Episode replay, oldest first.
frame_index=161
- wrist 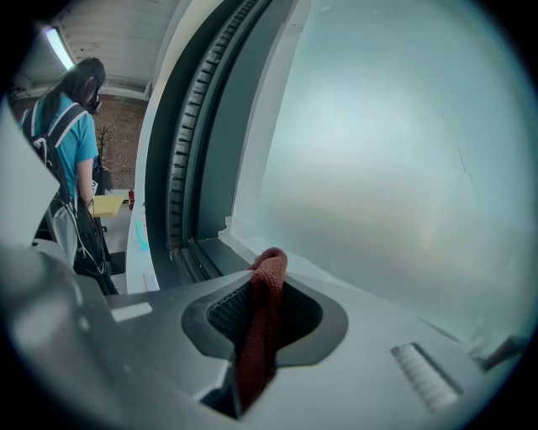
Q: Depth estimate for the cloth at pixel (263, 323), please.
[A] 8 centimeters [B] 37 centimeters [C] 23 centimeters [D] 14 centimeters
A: A
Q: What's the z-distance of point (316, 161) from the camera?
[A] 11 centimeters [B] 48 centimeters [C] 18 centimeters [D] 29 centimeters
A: A
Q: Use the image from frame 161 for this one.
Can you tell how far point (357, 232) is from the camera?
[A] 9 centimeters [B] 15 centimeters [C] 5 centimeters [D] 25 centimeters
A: A
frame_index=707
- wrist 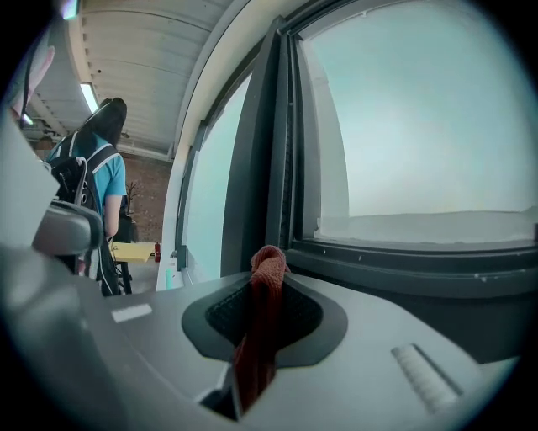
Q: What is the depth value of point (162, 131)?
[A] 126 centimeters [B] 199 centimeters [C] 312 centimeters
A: B
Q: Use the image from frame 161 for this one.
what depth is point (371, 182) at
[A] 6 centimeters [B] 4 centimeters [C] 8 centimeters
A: C
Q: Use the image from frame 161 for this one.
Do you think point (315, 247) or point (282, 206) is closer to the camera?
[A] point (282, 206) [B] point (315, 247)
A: B
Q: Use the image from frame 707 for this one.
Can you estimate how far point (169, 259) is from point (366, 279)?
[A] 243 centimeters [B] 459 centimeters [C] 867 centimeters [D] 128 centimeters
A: A
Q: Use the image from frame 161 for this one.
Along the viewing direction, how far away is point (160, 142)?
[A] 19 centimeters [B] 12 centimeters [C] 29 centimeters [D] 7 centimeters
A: B
